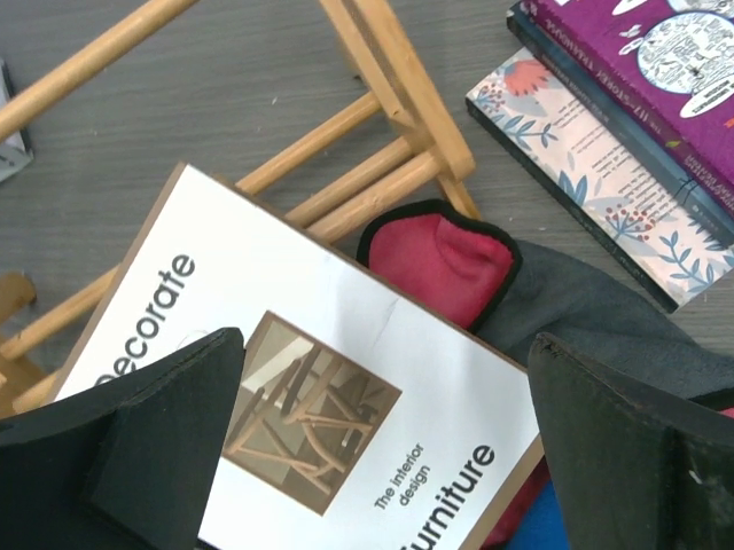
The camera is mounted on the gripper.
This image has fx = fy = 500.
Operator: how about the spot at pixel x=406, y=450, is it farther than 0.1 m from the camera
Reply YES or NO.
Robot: YES.
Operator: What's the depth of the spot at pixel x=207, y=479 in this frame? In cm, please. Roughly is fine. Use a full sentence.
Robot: The spot at pixel x=207, y=479 has a depth from the camera of 12 cm.
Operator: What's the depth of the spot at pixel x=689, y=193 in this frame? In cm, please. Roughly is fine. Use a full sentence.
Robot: Looking through the camera, the spot at pixel x=689, y=193 is about 26 cm away.
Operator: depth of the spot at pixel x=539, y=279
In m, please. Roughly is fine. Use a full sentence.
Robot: In this image, the depth of the spot at pixel x=539, y=279 is roughly 0.30 m.
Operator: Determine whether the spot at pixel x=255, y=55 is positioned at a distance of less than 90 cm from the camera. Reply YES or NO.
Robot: YES.
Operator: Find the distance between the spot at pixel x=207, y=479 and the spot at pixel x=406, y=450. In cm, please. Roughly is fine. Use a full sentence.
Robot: Measured point to point, the spot at pixel x=207, y=479 and the spot at pixel x=406, y=450 are 13 cm apart.
